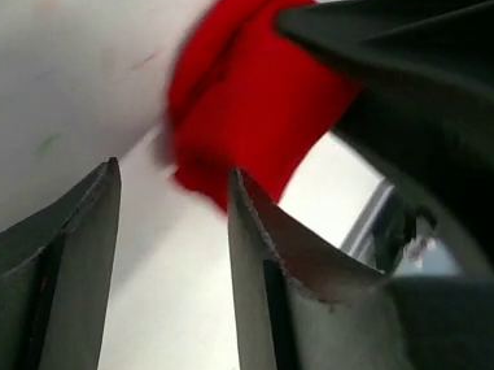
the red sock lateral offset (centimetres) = right 2.4
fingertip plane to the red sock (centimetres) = 2.4
